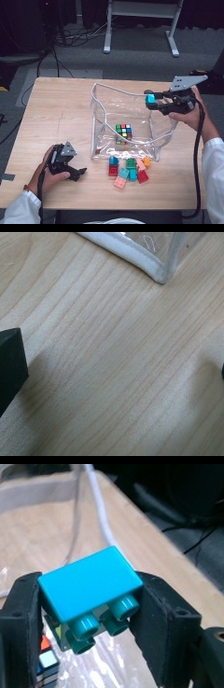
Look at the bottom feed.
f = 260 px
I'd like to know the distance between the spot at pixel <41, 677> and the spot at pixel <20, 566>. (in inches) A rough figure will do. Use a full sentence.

The estimated distance from the spot at pixel <20, 566> to the spot at pixel <41, 677> is 8 inches.

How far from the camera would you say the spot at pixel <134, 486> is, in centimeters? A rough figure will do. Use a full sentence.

Along the camera's viewing axis, the spot at pixel <134, 486> is 175 centimeters out.

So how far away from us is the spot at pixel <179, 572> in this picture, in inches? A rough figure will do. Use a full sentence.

The spot at pixel <179, 572> appears at a camera distance of 19 inches.

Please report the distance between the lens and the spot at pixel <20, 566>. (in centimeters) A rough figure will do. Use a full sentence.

From where the picture was taken, the spot at pixel <20, 566> is about 39 centimeters away.

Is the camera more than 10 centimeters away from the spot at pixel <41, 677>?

Yes.

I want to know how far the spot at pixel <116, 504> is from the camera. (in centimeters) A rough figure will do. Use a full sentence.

From where the picture was taken, the spot at pixel <116, 504> is about 57 centimeters away.

